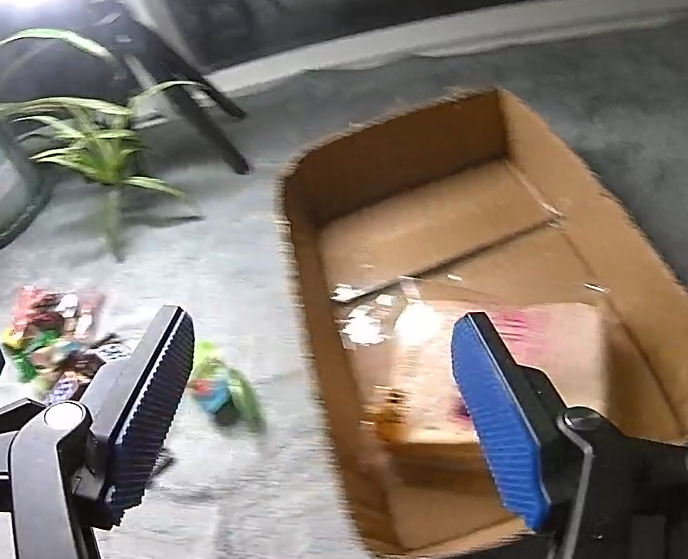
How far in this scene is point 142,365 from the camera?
9.3cm

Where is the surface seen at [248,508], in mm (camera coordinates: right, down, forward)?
(-51, 131, 258)

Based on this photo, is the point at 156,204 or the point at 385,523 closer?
the point at 385,523

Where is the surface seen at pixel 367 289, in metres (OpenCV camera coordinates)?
(0.015, 0.007, 0.321)

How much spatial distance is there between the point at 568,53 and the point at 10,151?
0.608m

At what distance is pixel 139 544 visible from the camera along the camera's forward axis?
25.5 centimetres

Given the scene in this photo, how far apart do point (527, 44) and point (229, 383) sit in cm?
41.8

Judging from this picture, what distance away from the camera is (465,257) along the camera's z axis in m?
0.315

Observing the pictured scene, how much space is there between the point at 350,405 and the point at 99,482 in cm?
19.4

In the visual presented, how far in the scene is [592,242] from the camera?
0.889 feet

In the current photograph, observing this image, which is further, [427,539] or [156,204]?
[156,204]

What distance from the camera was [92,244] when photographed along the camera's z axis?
1.438 ft

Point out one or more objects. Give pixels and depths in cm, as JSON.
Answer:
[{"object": "box", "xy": [398, 156], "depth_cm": 34.4}, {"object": "tripod", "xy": [191, 106], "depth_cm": 39.2}]

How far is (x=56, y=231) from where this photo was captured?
47.0cm

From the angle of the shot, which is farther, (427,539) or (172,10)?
(172,10)

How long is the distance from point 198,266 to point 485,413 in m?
0.319

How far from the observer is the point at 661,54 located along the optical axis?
377 mm

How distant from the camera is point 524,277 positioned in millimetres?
295
